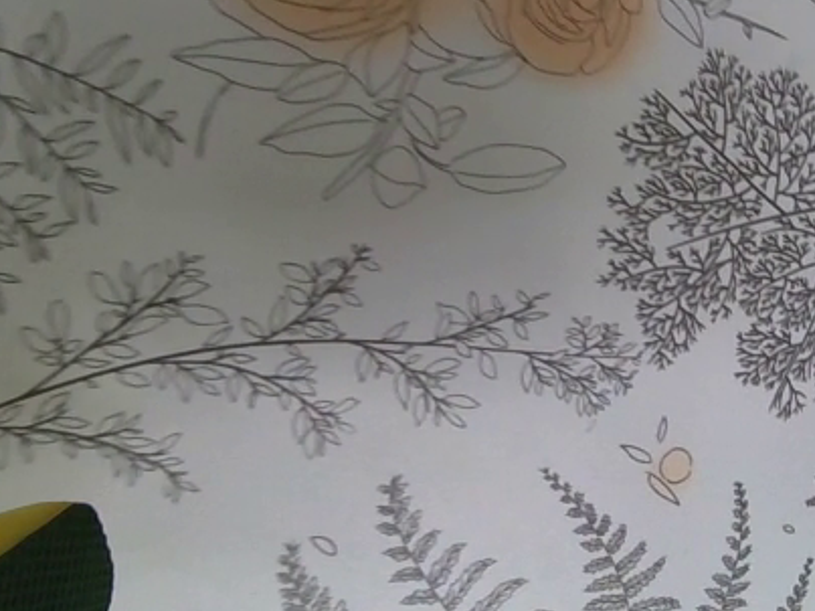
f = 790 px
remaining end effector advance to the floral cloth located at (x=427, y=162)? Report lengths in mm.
52
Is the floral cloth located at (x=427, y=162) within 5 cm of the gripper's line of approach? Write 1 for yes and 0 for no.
1
